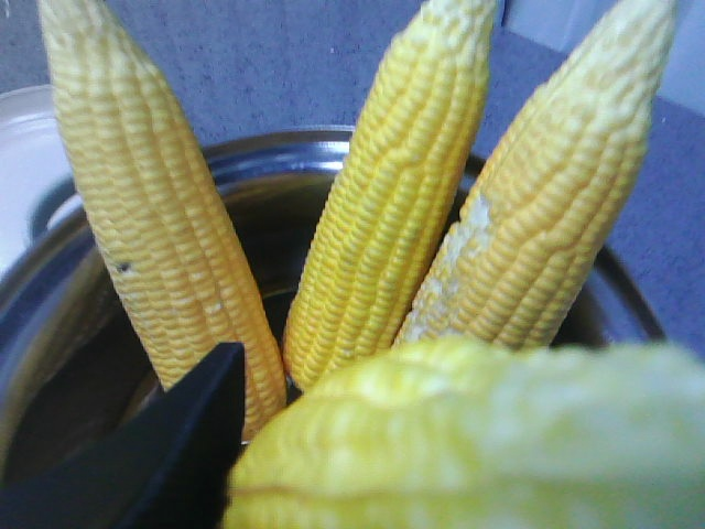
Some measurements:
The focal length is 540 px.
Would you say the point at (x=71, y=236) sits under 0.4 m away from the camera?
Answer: yes
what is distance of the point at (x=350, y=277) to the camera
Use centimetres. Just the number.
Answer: 21.0
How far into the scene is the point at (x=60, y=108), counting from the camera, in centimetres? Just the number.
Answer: 17.4
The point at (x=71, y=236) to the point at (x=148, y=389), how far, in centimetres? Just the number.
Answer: 8.5
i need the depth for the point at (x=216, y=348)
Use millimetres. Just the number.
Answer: 112
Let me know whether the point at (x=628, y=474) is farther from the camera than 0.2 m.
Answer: no
